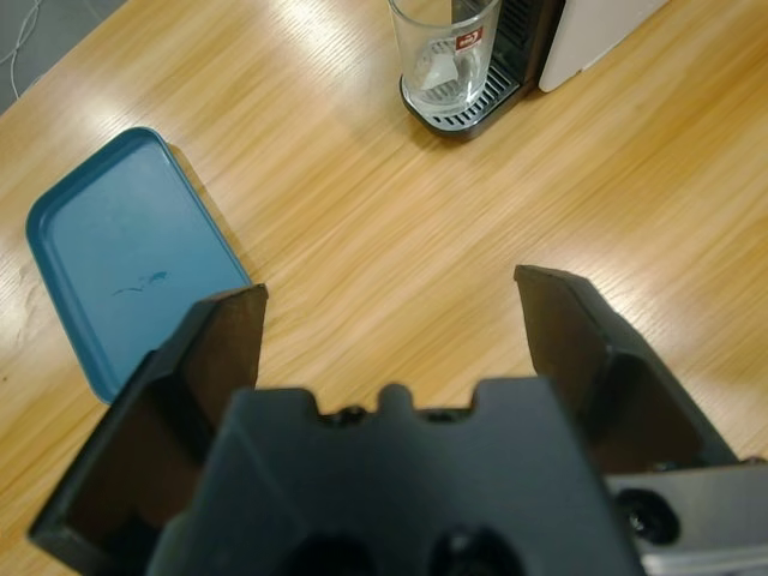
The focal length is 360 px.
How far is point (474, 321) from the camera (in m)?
0.29
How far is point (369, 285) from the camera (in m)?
0.31
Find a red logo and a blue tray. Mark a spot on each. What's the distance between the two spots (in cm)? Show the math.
Red logo: pixel (468, 41), depth ≈ 21.8 cm
Blue tray: pixel (129, 249), depth ≈ 34.2 cm
Gap in the image plane ≈ 31.9 cm
Depth gap = 34.2 − 21.8 = 12.4 cm
Distance = √(gap in the image plane² + depth gap²) = √(31.9² + 12.4²) = 34.2 cm
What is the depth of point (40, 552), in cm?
31.3
